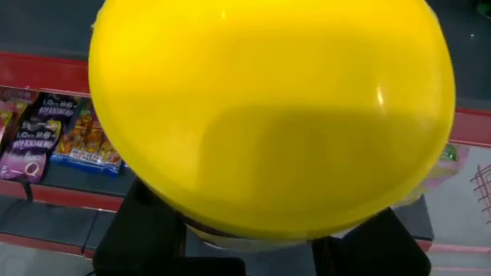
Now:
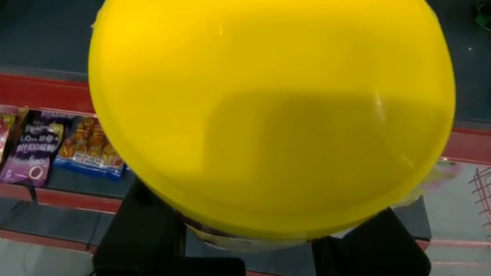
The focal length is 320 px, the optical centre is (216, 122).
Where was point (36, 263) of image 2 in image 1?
[29, 266]
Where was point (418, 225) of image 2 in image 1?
[419, 225]
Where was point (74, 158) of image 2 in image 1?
[71, 154]
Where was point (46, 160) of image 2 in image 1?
[42, 157]
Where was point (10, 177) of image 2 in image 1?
[6, 173]
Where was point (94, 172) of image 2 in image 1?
[91, 168]
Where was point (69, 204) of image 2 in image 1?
[64, 202]
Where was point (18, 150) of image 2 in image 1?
[14, 146]
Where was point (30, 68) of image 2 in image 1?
[30, 47]
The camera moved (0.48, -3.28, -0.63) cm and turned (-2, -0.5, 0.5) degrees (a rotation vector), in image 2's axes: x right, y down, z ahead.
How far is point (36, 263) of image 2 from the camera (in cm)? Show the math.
Match in image 1: (29, 266)
Lens distortion: small
Corrected for the turn = (29, 266) rotated by (2, 0.5, -0.5) degrees = (37, 254)
Parallax in y = 254 - 263 = -9 px, too small to triangulate
Estimated depth ≈ 108.0 cm
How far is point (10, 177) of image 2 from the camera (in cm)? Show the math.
Match in image 1: (6, 173)
Lens distortion: small
Corrected for the turn = (6, 173) rotated by (2, 0.5, -0.5) degrees = (11, 163)
Parallax in y = 163 - 177 = -14 px
Pixels from centre = 163 - 122 = 41 px
Depth = (focal length * move down - pixels from centre * move ahead) / parallax = (320 * (-3.28) - 41 * (-0.63)) / (-14) = (-1049.6 - (-25.83)) / (-14) = -1023.77 / (-14) = 73.1 cm
